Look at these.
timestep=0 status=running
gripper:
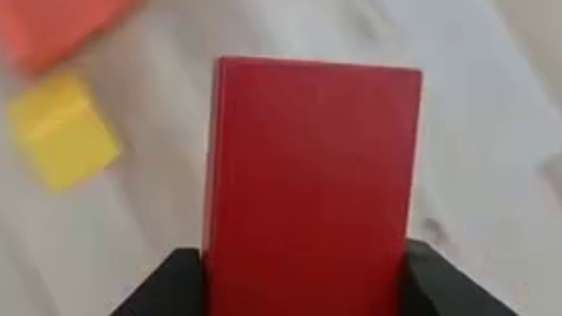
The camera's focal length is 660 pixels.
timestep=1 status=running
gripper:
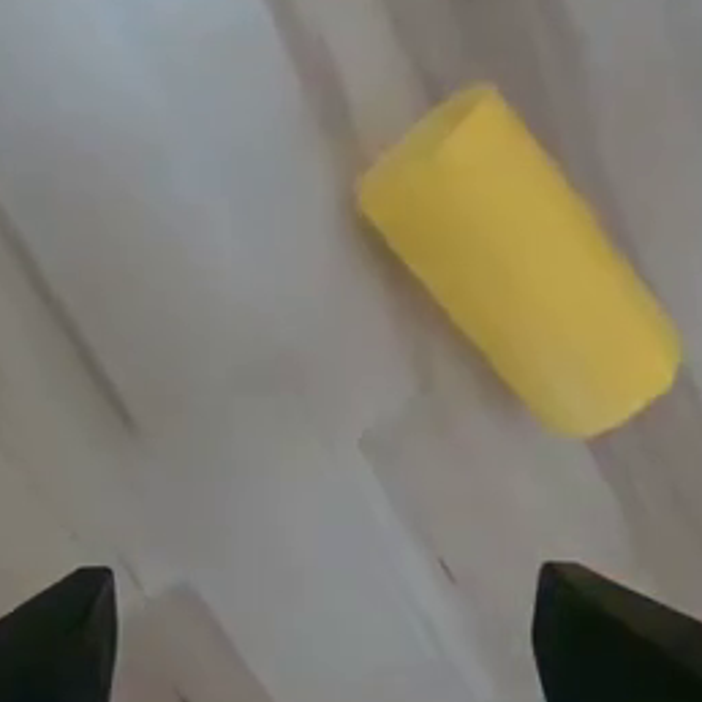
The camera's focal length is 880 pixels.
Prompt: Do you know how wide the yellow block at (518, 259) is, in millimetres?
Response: 31 millimetres

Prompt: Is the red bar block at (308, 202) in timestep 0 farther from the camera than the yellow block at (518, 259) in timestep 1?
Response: no

